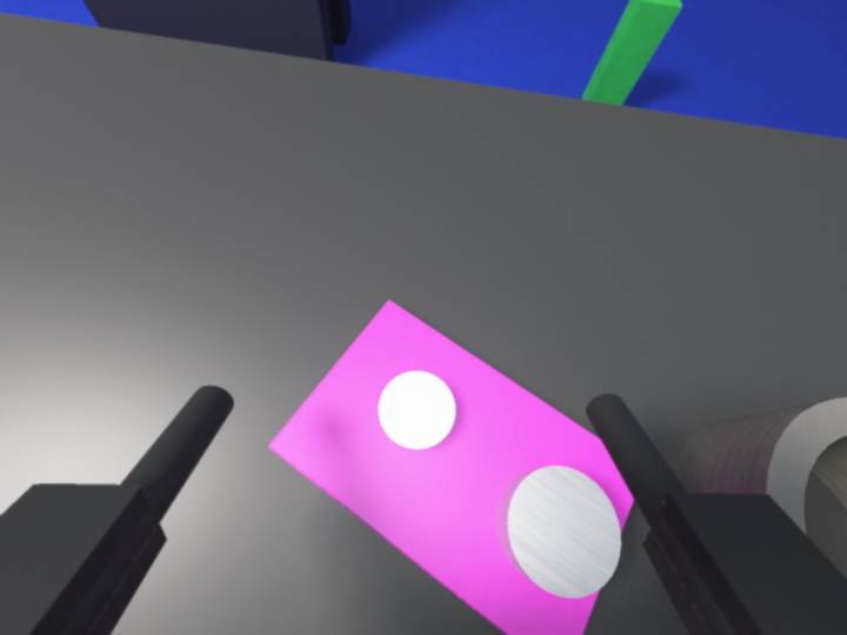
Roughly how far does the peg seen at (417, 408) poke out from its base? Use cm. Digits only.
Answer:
0.7
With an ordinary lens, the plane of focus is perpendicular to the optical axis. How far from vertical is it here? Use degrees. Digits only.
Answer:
66
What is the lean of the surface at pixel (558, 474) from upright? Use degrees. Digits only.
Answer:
90
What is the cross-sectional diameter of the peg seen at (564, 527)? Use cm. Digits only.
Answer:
3.9
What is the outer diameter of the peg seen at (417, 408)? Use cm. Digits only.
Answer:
3.0
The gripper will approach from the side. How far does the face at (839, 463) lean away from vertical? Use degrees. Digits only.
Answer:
0
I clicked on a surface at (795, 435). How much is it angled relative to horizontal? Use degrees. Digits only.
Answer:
0
